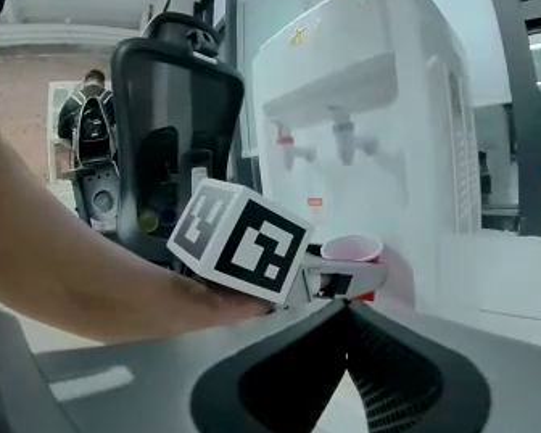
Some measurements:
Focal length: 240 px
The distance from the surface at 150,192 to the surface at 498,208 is 105.1 cm.
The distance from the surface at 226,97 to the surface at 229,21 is 126.5 cm.
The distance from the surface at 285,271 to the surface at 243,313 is 5.1 cm.
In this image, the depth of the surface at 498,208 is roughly 53.9 cm.
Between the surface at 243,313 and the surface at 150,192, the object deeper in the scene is the surface at 150,192.
